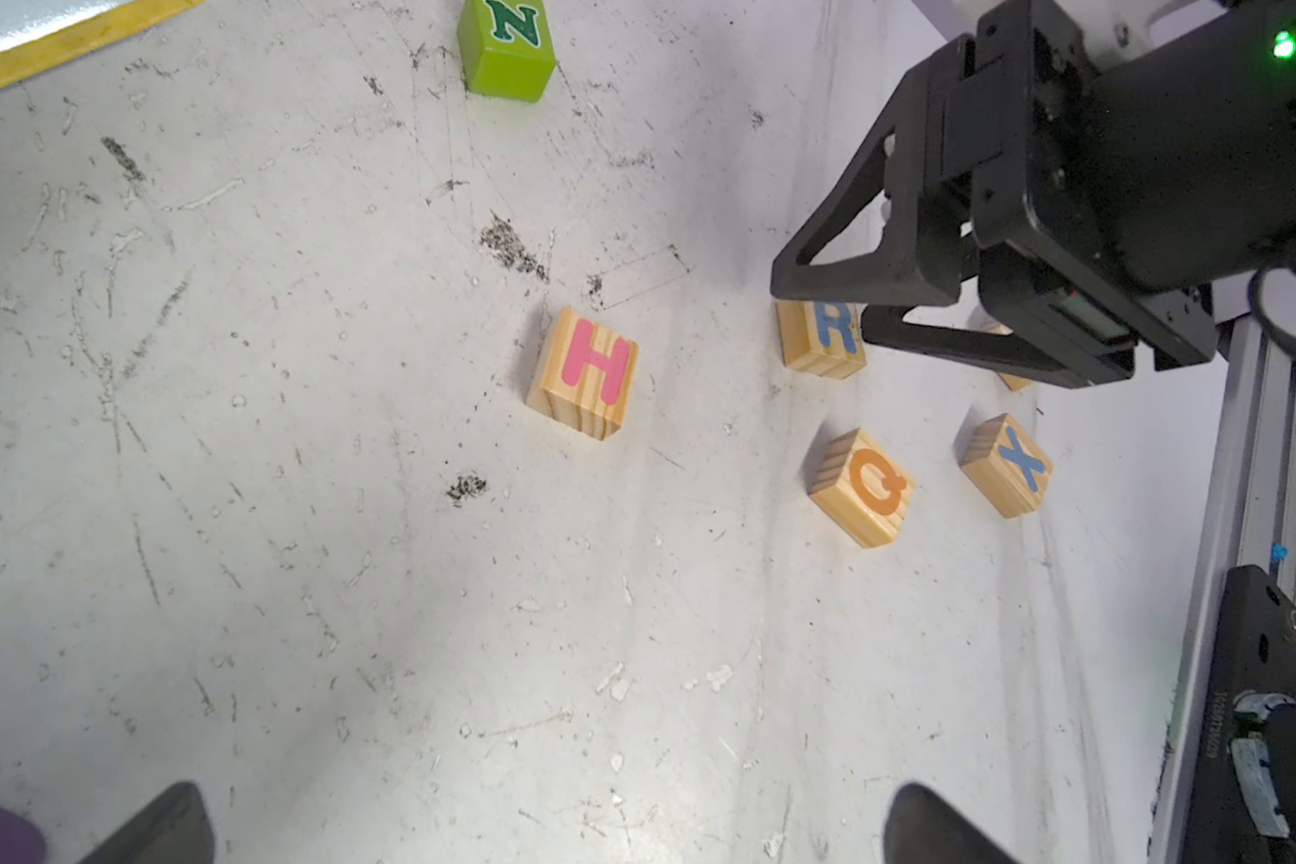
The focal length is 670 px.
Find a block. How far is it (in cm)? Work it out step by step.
Position in the image: (589, 361)
Opposite edges: (563, 423), (610, 331)
Apparent size = √((610 − 563)² + (423 − 331)²) = 103 px
True size ≈ 3.3 cm
Distance = focal length × true size ÷ apparent size = 670 × 3.3 ÷ 103 = 21.5 cm
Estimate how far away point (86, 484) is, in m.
0.163
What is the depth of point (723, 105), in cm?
30.7
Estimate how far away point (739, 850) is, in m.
0.201
